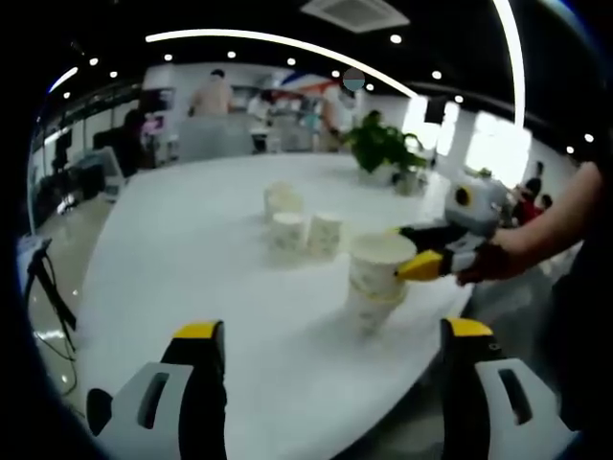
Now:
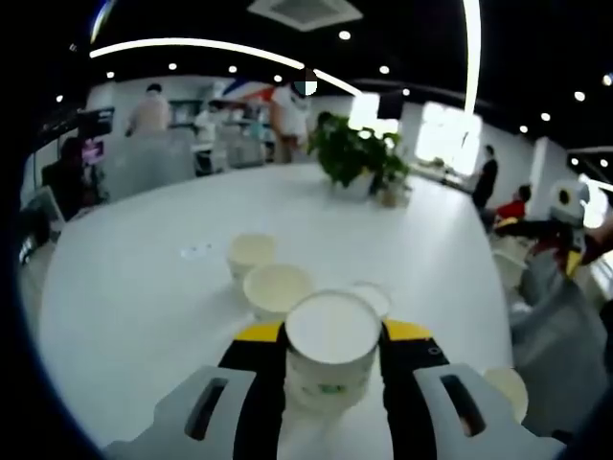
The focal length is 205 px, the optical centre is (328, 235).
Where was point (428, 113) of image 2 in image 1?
[481, 123]
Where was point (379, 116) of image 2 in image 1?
[426, 120]
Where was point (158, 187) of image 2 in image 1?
[219, 158]
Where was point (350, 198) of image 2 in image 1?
[372, 184]
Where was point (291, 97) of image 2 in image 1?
[339, 94]
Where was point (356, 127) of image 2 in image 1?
[383, 126]
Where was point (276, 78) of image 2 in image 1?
[334, 73]
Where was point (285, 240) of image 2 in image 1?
[309, 200]
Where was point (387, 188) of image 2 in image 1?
[405, 180]
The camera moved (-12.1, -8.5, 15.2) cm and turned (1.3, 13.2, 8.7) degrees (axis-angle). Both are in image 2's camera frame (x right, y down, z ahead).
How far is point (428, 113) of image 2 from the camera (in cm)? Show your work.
Match in image 1: (481, 123)
Lens distortion: too large to triangulate
Estimated depth ≈ 408.4 cm
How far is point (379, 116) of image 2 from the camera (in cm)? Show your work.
Match in image 1: (426, 120)
Lens distortion: too large to triangulate
Estimated depth ≈ 197.2 cm
